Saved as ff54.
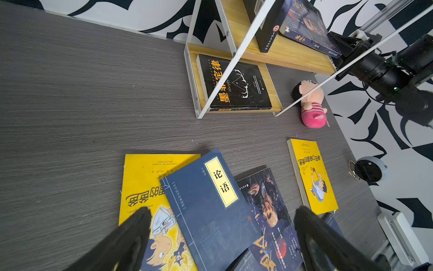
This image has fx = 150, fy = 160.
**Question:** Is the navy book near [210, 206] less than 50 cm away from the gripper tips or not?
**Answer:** Yep

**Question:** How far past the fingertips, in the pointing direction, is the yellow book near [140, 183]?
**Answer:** 13.8 cm forward.

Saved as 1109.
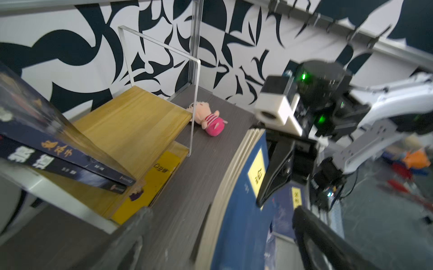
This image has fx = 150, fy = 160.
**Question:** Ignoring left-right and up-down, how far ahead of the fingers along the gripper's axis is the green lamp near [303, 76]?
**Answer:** 16.7 cm ahead.

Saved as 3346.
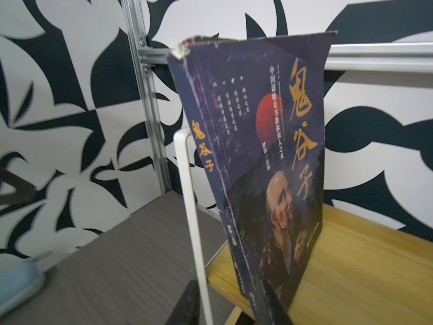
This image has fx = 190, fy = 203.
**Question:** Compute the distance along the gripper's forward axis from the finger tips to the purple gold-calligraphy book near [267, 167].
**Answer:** About 7.4 cm along the axis.

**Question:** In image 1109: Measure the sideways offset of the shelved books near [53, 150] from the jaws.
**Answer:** It comes to 14.7 cm to the left.

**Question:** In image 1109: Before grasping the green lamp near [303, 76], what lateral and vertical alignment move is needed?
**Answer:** 12.2 cm to the right and 5.3 cm up, roughly.

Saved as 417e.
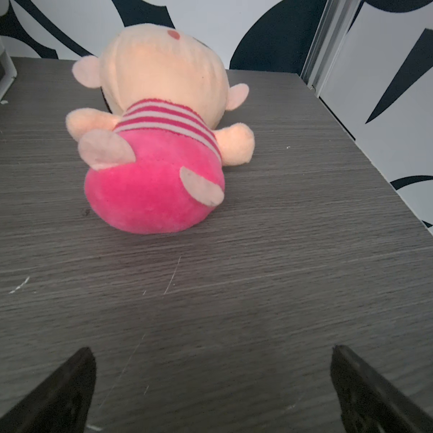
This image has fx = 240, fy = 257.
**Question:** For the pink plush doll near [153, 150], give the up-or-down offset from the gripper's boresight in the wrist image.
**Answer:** 5.7 cm up relative to the gripper axis.

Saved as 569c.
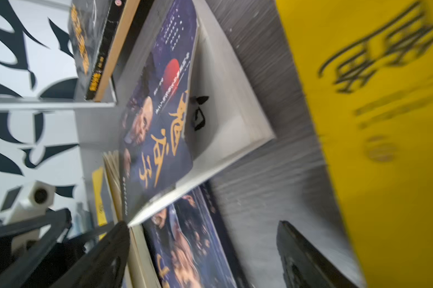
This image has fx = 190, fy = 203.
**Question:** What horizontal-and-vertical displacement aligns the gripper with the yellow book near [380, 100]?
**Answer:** 6.6 cm to the right and 6.4 cm up.

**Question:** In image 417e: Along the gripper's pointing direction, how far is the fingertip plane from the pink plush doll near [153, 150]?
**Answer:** Roughly 8.1 cm ahead of the tips.

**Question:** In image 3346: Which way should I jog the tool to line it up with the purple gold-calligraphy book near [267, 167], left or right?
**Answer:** Right, I think.

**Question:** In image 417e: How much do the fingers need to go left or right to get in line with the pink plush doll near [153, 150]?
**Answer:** Roughly 3.4 cm to the left.

